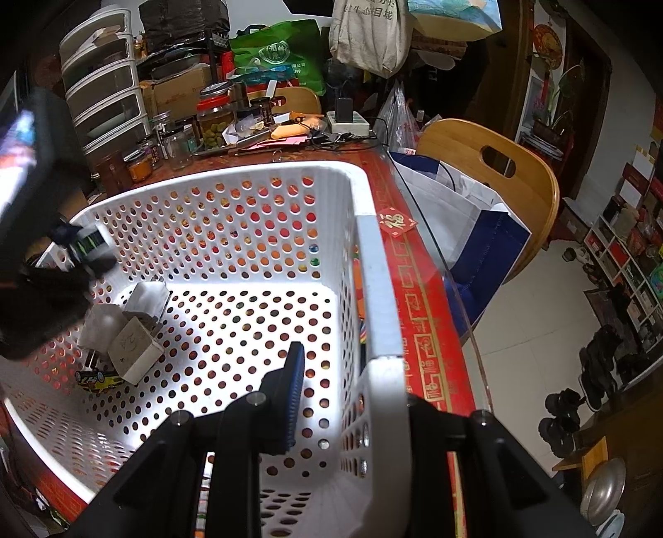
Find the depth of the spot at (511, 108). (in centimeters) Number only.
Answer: 114.7
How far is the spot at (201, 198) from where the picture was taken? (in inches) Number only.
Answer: 7.3
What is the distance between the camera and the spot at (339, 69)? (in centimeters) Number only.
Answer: 81.7
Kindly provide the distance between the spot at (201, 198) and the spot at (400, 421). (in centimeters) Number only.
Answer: 20.7
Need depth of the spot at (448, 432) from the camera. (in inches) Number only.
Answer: 2.7
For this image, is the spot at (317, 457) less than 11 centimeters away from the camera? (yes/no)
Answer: no
